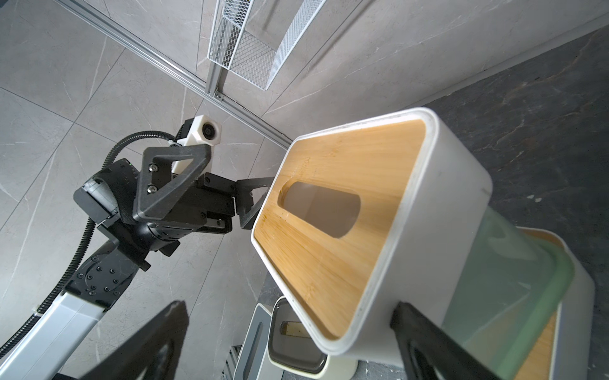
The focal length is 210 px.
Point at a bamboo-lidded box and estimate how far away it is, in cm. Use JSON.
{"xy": [364, 230], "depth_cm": 10.8}
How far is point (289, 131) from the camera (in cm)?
82.5
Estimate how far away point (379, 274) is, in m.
0.09
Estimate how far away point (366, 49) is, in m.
0.43
